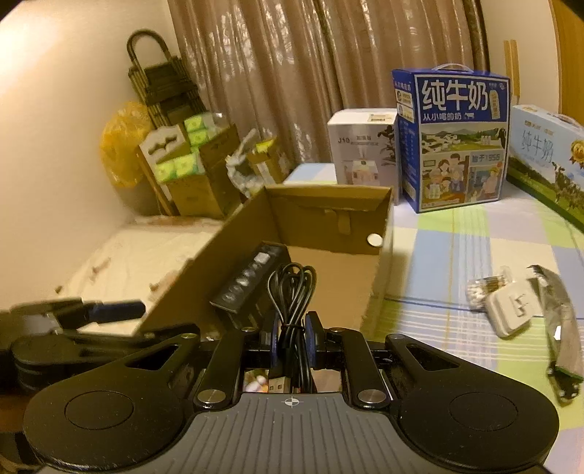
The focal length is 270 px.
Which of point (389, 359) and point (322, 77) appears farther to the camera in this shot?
point (322, 77)

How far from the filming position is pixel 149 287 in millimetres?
962

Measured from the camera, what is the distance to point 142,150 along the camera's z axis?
1192 mm

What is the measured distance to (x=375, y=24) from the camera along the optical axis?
97.7 cm

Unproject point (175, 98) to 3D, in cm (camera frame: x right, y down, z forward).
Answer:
(-80.6, -106.2, 153.8)

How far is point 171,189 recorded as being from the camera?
3.973ft

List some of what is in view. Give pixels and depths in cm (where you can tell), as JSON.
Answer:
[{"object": "foil packet", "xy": [562, 321]}, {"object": "white box", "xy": [361, 146], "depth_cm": 48.6}, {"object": "white charger", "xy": [511, 314], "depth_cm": 25.5}, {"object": "coiled black cable", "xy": [292, 292]}]

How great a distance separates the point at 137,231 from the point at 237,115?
1000 mm

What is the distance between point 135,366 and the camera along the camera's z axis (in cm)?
6.5

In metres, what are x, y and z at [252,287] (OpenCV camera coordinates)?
(-0.049, 0.044, 0.333)

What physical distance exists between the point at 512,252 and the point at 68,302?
60.7cm

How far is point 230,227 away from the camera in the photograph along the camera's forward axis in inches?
14.95

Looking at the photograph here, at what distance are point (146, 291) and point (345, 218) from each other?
861mm

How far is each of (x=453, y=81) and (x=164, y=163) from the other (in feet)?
3.82

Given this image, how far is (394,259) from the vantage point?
0.43 m

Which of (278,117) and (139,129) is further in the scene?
(278,117)

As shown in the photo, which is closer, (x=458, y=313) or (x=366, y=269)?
(x=458, y=313)

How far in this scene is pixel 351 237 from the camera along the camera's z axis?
43.5 cm
